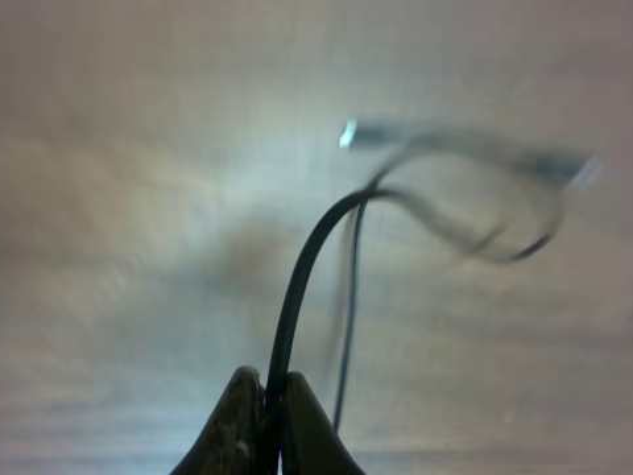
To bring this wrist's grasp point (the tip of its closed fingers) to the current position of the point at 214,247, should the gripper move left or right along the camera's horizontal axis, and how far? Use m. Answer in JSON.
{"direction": "left", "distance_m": 0.062}

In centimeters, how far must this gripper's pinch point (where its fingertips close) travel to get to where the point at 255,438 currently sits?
3.0

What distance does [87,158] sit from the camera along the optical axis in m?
0.280

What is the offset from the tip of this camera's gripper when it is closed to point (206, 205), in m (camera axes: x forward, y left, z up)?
(0.195, 0.068, 0.057)

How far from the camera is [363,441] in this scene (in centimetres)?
30.2

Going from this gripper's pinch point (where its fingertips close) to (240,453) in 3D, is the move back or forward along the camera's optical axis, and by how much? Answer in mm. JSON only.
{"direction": "back", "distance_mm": 35}

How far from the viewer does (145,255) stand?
0.285 m

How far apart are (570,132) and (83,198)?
0.345 metres

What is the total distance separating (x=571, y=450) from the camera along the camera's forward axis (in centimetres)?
31.9

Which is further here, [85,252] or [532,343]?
[532,343]

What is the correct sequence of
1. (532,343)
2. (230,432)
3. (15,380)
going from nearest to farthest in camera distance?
1. (230,432)
2. (15,380)
3. (532,343)

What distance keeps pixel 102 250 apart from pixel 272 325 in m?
0.128

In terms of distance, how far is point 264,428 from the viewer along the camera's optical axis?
70 mm

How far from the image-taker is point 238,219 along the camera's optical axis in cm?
29.2

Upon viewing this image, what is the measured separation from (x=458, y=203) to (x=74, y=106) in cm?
27.5

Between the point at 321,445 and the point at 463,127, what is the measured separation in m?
0.289

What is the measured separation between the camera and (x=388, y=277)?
304mm

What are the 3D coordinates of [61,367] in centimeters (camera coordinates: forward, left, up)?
(27.8, 17.5, -8.9)

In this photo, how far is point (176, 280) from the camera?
28.7cm

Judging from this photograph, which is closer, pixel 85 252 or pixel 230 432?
pixel 230 432

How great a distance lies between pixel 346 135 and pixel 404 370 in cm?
16.9

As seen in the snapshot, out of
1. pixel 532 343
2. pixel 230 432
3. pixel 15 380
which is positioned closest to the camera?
pixel 230 432

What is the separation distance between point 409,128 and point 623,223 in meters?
0.168

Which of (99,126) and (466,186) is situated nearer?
(99,126)

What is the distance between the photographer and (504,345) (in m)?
0.313

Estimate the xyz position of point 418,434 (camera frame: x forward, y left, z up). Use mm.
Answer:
(307, -71, -138)

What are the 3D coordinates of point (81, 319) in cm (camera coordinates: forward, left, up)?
(28.0, 16.1, -5.7)
